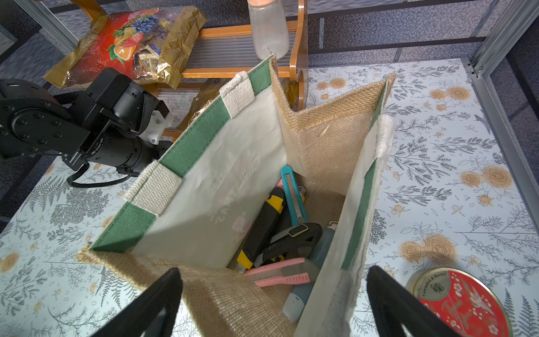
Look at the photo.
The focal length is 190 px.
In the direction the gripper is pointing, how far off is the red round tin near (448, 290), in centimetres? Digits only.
9.6

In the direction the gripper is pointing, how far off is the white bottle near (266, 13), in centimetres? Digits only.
29.8

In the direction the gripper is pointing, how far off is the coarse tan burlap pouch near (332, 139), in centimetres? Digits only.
15.3

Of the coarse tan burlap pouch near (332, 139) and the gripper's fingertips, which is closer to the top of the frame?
the coarse tan burlap pouch near (332, 139)

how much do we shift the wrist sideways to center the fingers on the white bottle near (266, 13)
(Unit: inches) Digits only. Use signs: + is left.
+0.4

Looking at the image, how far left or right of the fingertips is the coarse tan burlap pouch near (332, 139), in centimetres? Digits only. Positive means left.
-6.9

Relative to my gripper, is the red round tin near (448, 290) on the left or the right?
right

